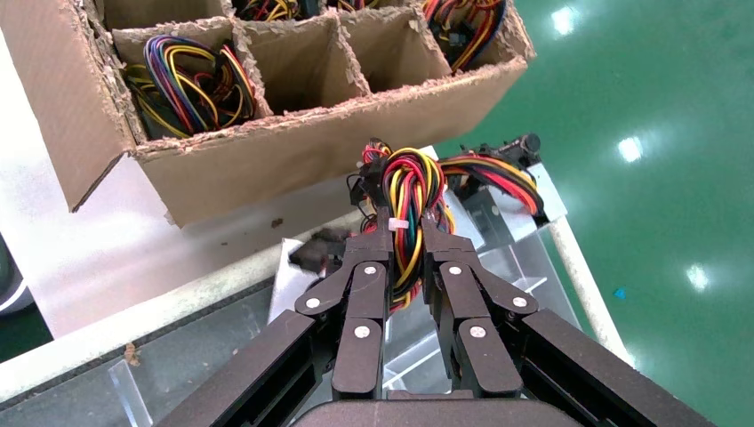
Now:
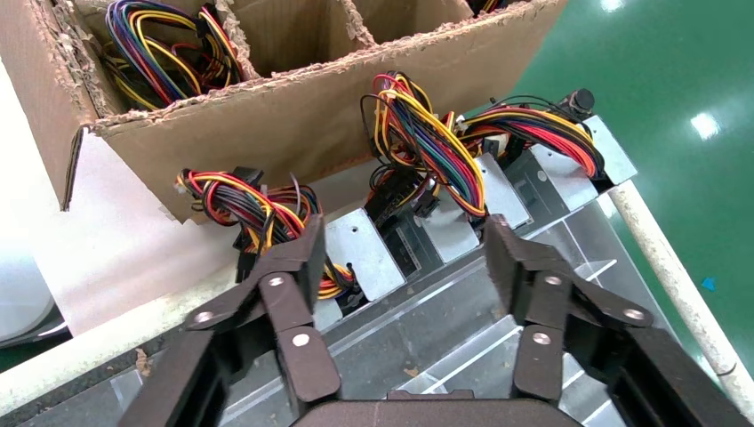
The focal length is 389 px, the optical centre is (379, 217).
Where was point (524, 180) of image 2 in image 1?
[480, 211]
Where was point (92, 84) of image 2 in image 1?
[129, 112]
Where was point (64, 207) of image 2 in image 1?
[74, 209]
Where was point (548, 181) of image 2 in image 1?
[499, 215]
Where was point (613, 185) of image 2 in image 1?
[549, 221]
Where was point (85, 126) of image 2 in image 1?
[126, 152]
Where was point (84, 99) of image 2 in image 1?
[125, 126]
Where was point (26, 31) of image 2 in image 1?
[69, 59]
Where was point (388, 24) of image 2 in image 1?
[374, 60]
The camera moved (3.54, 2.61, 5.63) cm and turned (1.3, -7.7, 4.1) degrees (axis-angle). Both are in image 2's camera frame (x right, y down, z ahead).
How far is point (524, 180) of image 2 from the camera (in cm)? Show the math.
Same point in image 1: (480, 211)
Lens distortion: small
Without the rotation = (480, 211) rotated by (-1.3, 7.7, -4.1) degrees = (538, 210)
Disparity in y = 210 − 180 = 30 px
Pixels from centre = 210 − 217 = -7 px
Depth = (focal length × move down − pixels from centre × move ahead) / disparity = (389 × 2.61 − (-7) × 5.63) / 30 = (1015.29 − (-39.41)) / 30 = 1054.7 / 30 = 35.2 cm
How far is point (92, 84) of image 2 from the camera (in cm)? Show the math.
Same point in image 1: (129, 112)
Lens distortion: small
Without the rotation = (129, 112) rotated by (-1.3, 7.7, -4.1) degrees = (193, 144)
Disparity in x = 193 − 92 = 101 px
Pixels from centre = 193 − 379 = -186 px
Depth = (focal length × move right − pixels from centre × move ahead) / disparity = (389 × 3.54 − (-186) × 5.63) / 101 = (1377.06 − (-1047.18)) / 101 = 2424.24 / 101 = 24.0 cm
